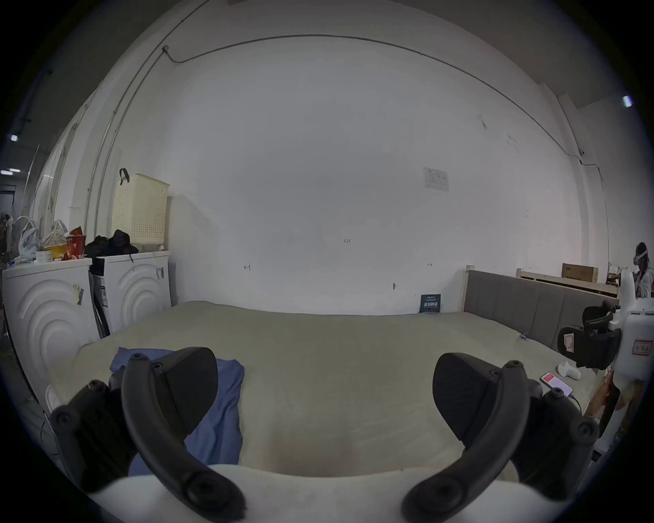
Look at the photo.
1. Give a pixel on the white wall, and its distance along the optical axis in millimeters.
<317, 160>, 1035 mm
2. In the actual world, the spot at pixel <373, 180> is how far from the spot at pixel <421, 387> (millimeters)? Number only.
1014
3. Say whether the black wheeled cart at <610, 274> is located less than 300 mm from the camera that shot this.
not found
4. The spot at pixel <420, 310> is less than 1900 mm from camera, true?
yes
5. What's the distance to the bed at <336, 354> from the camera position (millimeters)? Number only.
607
